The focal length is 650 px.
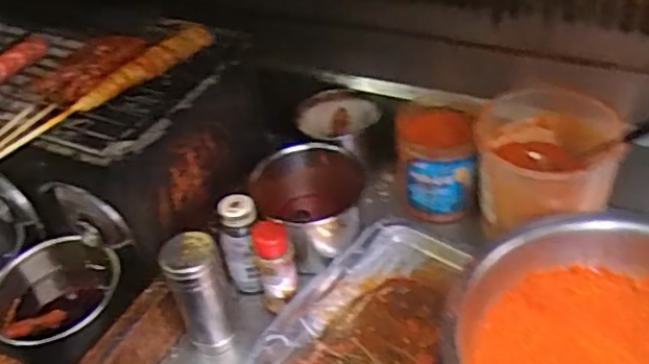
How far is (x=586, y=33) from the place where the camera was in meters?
0.77

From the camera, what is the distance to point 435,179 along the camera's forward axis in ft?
2.82

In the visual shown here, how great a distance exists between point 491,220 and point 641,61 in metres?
0.26

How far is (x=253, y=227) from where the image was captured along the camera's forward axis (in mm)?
766

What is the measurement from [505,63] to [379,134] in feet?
0.80

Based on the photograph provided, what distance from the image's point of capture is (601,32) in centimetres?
75.7

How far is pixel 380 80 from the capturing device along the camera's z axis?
0.97m

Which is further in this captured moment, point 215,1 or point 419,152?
point 215,1

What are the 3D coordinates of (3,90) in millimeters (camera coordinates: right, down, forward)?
(-393, -112, 791)

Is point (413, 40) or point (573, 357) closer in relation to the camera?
point (573, 357)

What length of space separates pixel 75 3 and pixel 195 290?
59.7 centimetres

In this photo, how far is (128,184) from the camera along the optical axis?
75.5 cm

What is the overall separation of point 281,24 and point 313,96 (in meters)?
0.12

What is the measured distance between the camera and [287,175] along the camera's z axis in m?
0.90

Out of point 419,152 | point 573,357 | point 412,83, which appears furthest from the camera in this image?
point 412,83

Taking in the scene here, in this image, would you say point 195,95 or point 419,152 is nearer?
point 195,95

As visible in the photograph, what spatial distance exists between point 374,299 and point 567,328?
227 mm

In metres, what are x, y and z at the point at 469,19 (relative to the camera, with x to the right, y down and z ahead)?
(0.187, -0.210, 0.848)

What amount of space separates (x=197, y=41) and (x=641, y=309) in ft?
2.04

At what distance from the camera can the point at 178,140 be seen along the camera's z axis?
76.8 centimetres

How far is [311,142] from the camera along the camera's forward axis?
899 millimetres

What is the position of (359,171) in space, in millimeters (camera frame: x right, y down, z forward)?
(47, -14, 884)

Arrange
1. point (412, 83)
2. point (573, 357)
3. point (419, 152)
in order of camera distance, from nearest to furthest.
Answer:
1. point (573, 357)
2. point (419, 152)
3. point (412, 83)
